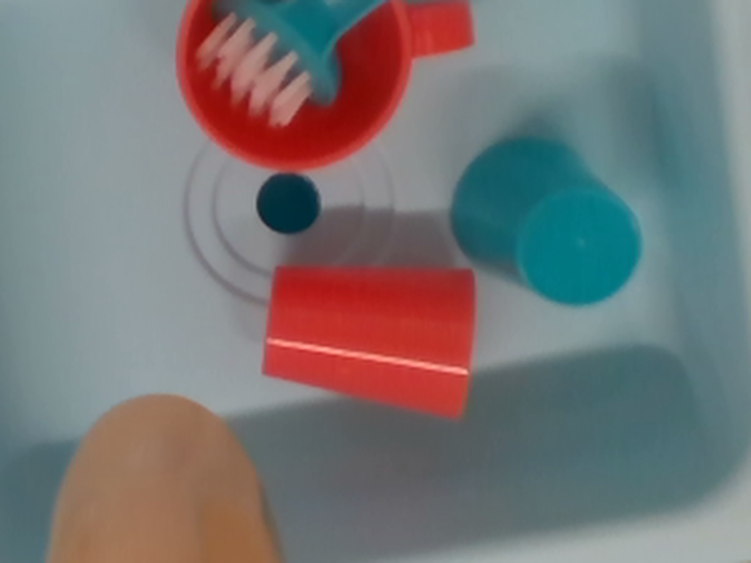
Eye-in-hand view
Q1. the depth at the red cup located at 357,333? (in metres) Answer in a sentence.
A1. The depth of the red cup located at 357,333 is 0.403 m.

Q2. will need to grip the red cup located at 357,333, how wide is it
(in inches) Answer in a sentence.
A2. The red cup located at 357,333 is roughly 1.3 in across.

